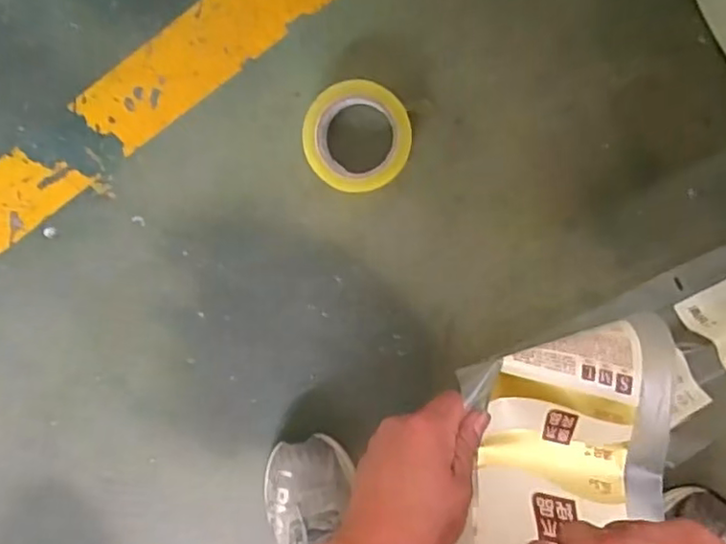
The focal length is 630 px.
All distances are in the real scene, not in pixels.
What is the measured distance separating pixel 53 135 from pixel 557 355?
1.922 feet

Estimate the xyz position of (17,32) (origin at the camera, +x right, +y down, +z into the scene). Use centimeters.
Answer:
(-37.9, -26.4, 69.4)

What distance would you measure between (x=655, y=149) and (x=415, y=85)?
0.258m

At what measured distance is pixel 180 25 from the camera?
67.6 centimetres

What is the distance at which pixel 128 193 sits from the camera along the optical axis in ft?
2.333

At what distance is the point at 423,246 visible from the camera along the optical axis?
0.698 m

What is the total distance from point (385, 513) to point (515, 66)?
47.0 cm

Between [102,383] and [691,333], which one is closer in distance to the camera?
[691,333]

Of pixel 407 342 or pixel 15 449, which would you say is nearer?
pixel 407 342

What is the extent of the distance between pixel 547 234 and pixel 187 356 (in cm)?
42.5

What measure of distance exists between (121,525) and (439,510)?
0.542 m

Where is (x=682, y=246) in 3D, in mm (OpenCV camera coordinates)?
(344, -27, 680)

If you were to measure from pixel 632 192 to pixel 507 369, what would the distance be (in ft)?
1.070

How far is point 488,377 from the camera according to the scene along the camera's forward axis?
0.443 m

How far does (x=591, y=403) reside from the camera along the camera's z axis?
461 mm

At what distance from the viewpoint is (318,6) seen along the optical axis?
0.662 m

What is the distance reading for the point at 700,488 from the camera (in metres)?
0.661

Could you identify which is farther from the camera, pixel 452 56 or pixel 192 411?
pixel 192 411

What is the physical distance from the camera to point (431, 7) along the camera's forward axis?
0.646m

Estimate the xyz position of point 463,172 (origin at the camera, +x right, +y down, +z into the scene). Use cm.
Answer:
(10.8, -10.7, 68.0)

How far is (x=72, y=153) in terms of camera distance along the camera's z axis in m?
0.707
